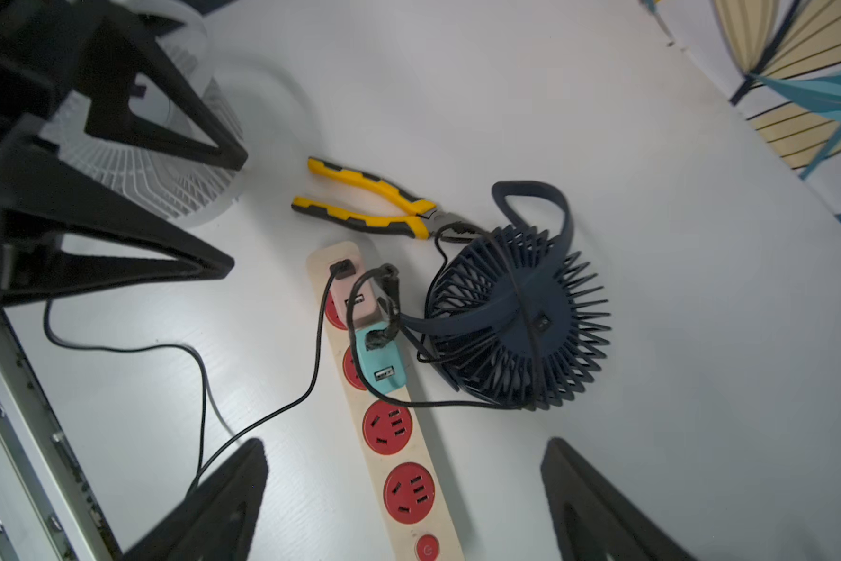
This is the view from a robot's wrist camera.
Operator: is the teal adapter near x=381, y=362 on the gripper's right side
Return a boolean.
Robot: false
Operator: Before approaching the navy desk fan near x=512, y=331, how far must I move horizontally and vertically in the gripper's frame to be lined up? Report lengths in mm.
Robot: right by 75mm / down by 48mm
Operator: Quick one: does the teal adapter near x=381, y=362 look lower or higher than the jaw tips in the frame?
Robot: higher
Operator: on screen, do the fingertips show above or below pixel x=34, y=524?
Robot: above
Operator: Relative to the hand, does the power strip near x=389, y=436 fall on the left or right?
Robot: left
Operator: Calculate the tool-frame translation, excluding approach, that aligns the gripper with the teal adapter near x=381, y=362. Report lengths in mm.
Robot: left by 15mm / down by 48mm
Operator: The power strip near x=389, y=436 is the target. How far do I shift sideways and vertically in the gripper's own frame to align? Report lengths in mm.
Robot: left by 12mm / down by 119mm
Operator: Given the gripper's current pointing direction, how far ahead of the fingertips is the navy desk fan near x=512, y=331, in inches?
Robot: ~4.8in
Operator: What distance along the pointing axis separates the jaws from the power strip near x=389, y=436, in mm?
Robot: ~98mm
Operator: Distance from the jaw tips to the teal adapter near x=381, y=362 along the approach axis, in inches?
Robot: ~3.6in
